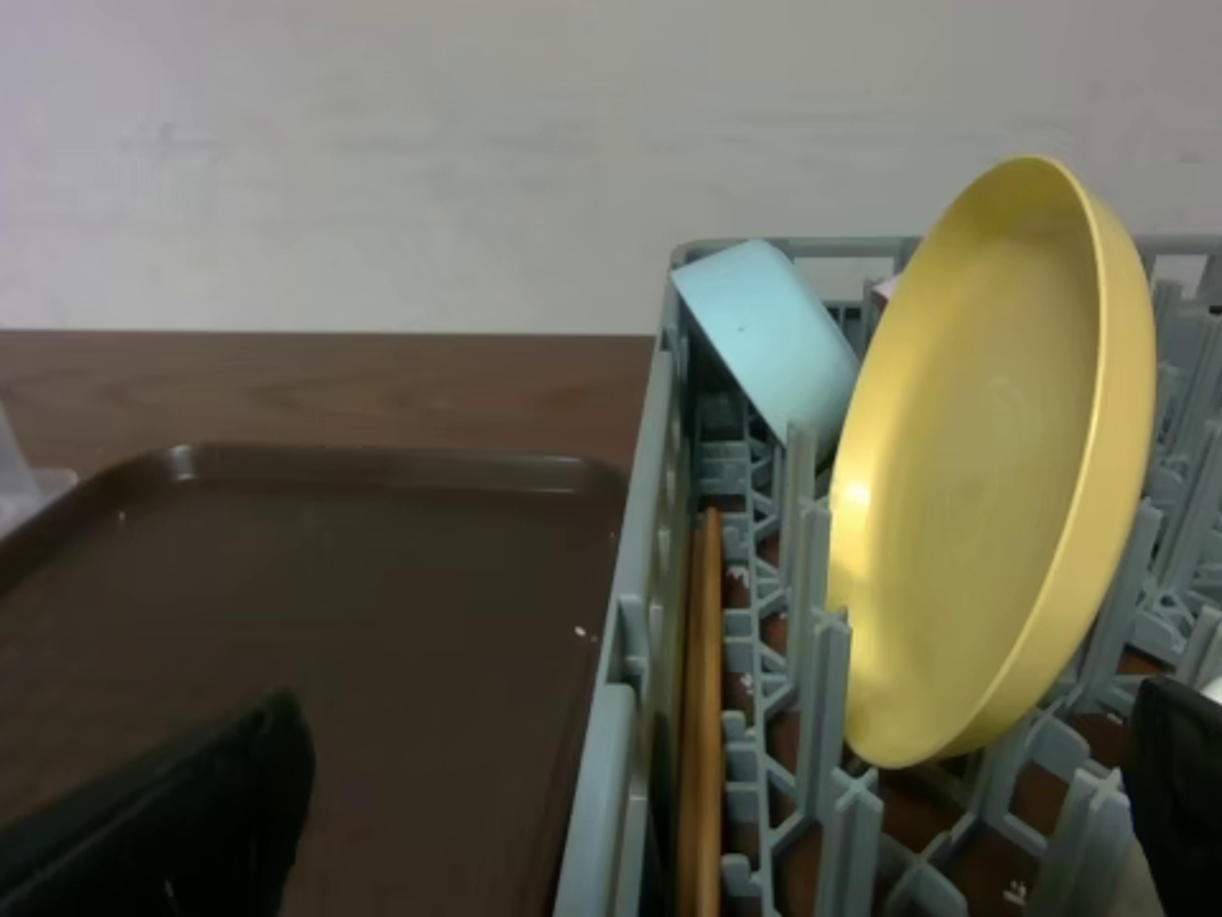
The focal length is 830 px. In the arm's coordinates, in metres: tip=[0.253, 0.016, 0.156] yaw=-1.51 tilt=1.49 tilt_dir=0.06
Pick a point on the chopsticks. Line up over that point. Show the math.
Chopsticks: at (706, 689)
Where the gripper would land: below the picture
Gap right in the picture ≈ -0.004 m
Gap up in the picture ≈ 0.150 m
Picture right, in the arm's axes = (cos(yaw), sin(yaw)) = (cos(-1.51), sin(-1.51)) = (0.061, -0.998)
Picture up, in the arm's axes = (-sin(yaw), cos(yaw)) = (0.998, 0.061)
Move = gap right · picture right + gap up · picture up = -0.004 · (0.061, -0.998) + 0.150 · (0.998, 0.061) = (0.149, 0.013) m
Goal = tip + move = (0.253, 0.016) + (0.149, 0.013) = (0.402, 0.029) m
Distance to move = √(0.149² + 0.013²) = 0.150 m
Lined up before the move (within 0.02 m)? 0.150 ≥ 0.02, so no
